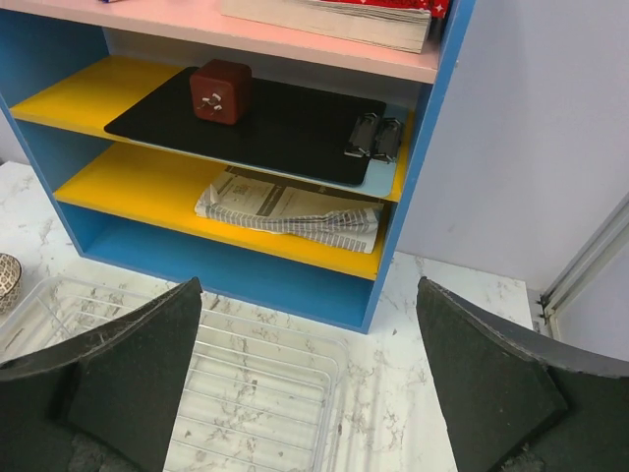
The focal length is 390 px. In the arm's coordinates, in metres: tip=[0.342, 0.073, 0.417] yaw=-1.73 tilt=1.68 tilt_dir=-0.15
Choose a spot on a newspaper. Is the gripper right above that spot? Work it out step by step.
Newspaper: at (290, 211)
Going straight down, the gripper lands: below the image
Error right in the image ≈ -0.010 m
Error up in the image ≈ 0.329 m
Image right, in the arm's axes = (cos(yaw), sin(yaw)) = (cos(-1.73), sin(-1.73)) = (-0.159, -0.987)
Image up, in the arm's axes = (-sin(yaw), cos(yaw)) = (0.987, -0.159)
Move = error right × image right + error up × image up = -0.010 × (-0.159, -0.987) + 0.329 × (0.987, -0.159) = (0.326, -0.042) m
New position = tip + move = (0.342, 0.073) + (0.326, -0.042) = (0.668, 0.031) m
Distance to move = √(0.326² + (-0.042)²) = 0.329 m
Lined up (within 0.02 m)? 0.329 ≥ 0.02, so no
